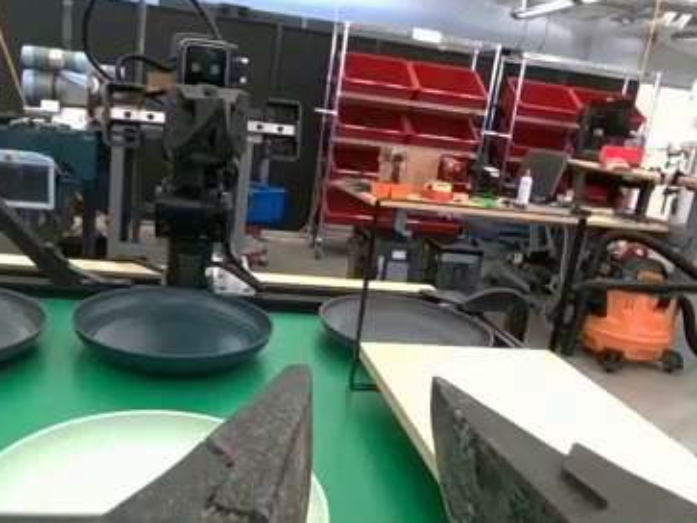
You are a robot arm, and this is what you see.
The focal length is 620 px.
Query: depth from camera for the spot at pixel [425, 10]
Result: Estimated at 4.87 meters.
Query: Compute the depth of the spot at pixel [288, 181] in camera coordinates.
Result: Around 3.84 meters.
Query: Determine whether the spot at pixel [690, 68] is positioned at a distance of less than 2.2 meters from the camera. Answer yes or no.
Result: No
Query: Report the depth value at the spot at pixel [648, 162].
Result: 3.80 meters from the camera.
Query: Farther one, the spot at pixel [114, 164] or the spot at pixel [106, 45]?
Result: It's the spot at pixel [106, 45].
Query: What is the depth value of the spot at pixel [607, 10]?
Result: Its depth is about 5.12 meters.
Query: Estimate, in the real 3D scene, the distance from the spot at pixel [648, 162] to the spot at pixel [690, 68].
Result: 2.06 meters
